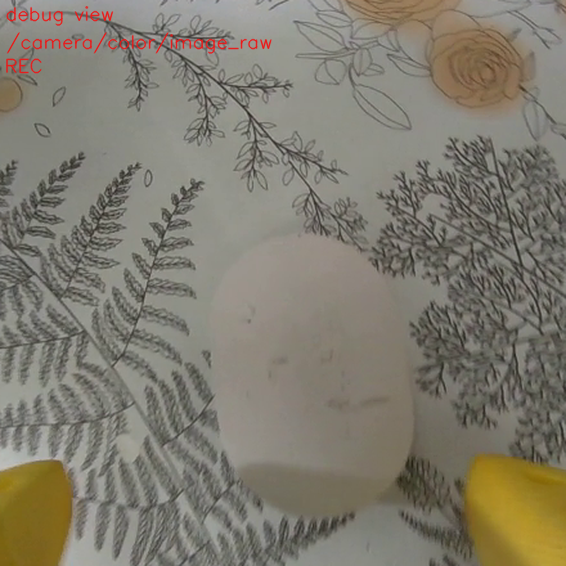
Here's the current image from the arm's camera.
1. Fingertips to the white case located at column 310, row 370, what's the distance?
roughly 1.5 inches
